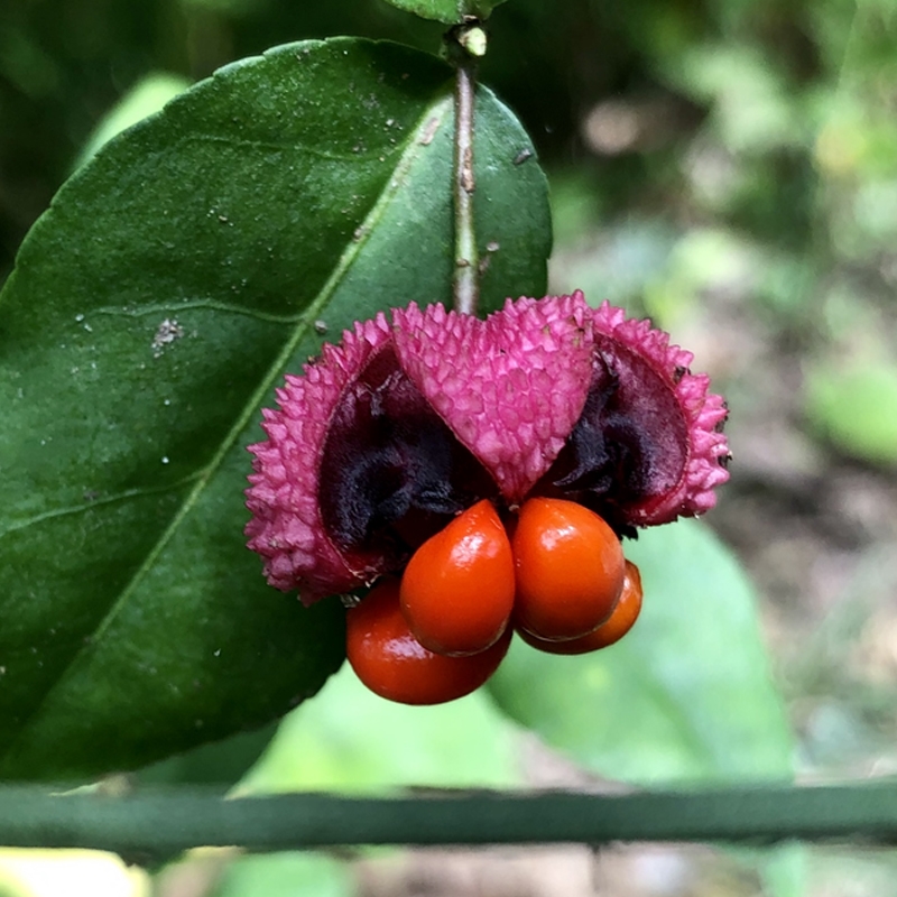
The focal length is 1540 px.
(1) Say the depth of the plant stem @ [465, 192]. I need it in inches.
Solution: The camera is 2.8 in from the plant stem @ [465, 192].
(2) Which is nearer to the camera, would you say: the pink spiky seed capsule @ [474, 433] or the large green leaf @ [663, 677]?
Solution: Pretty sure it's the pink spiky seed capsule.
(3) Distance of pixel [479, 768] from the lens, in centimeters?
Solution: About 12.6 cm from the camera.
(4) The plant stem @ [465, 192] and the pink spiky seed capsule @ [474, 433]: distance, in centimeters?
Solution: Around 1.4 cm, point to point.
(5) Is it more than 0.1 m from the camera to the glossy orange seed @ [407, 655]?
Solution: No
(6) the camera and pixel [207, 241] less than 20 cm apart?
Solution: Yes
